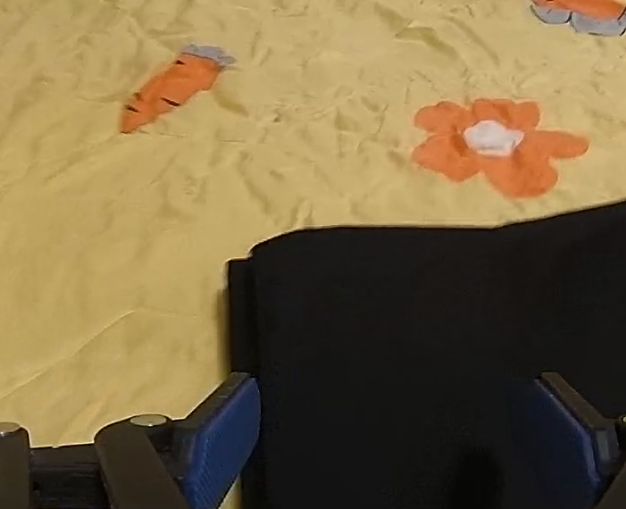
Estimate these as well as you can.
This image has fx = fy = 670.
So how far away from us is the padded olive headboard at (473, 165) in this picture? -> not in frame
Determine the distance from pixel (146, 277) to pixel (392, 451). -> 14.3 centimeters
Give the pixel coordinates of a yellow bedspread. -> (45, 203)
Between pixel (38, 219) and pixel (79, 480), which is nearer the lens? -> pixel (79, 480)
